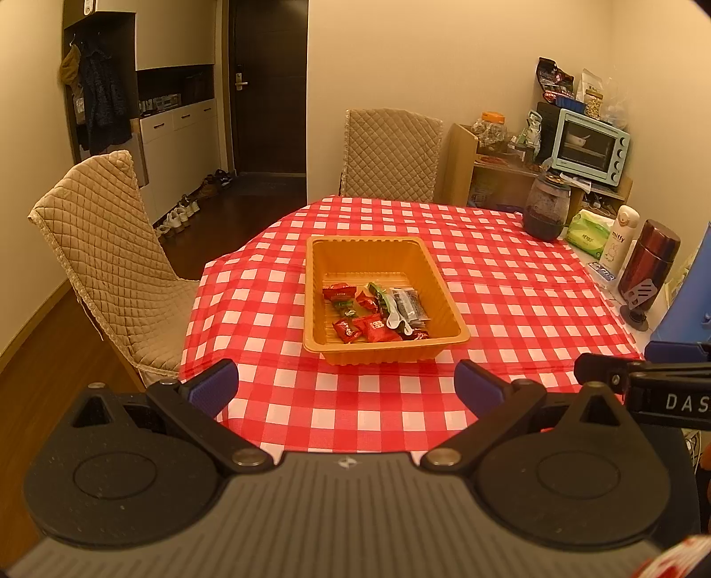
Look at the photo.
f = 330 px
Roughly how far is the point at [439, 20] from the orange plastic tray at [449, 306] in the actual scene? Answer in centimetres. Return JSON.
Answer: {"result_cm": 149.3}
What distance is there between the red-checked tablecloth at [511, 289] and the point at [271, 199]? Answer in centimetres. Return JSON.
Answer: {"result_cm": 252.6}
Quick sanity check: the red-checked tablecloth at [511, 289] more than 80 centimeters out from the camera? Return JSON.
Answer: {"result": false}
